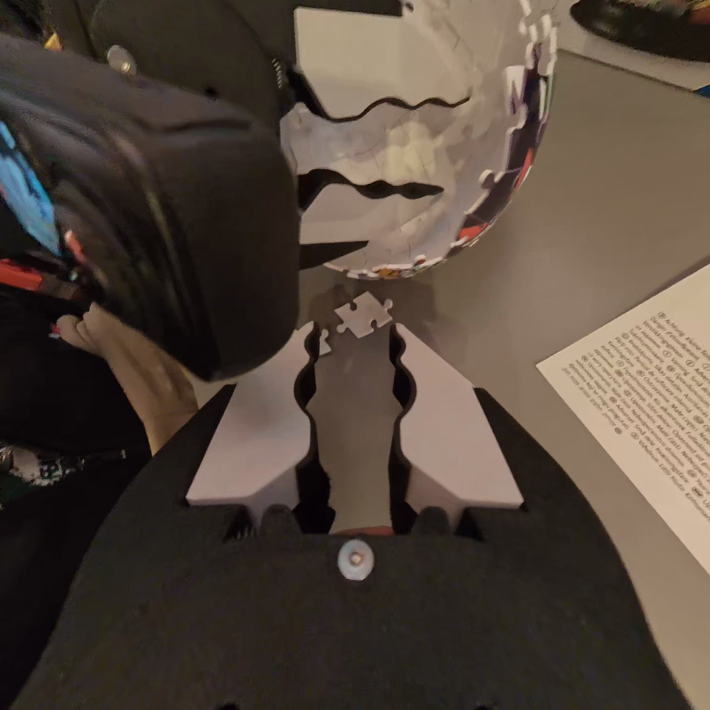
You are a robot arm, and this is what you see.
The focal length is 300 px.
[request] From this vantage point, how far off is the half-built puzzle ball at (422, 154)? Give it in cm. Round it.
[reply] 17 cm
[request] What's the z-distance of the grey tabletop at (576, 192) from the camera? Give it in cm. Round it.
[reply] 16 cm
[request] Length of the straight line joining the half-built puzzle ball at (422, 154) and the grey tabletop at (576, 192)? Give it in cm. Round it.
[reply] 8 cm
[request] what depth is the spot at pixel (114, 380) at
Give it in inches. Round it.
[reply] 11 in
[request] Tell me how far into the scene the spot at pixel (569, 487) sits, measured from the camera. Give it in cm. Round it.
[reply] 7 cm
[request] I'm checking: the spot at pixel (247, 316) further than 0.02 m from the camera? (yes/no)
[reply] Yes
